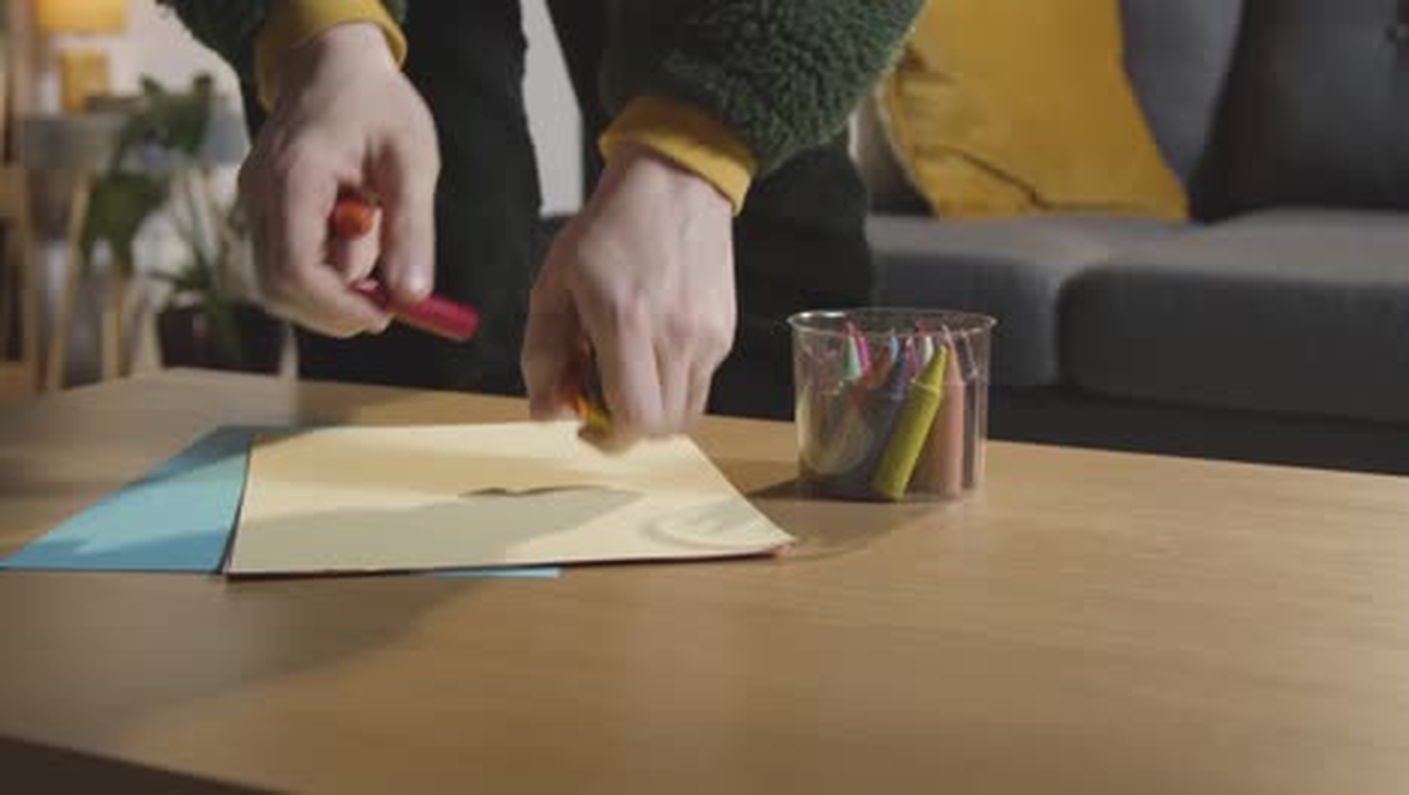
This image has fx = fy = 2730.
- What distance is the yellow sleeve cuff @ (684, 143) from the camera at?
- 135.2 centimeters
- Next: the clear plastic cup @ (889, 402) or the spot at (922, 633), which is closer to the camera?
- The spot at (922, 633)
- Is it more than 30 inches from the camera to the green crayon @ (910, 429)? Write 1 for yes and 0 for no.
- 1
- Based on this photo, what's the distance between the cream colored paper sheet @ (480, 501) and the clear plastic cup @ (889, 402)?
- 21.0 centimeters
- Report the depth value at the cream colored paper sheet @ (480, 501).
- 135.1 centimeters
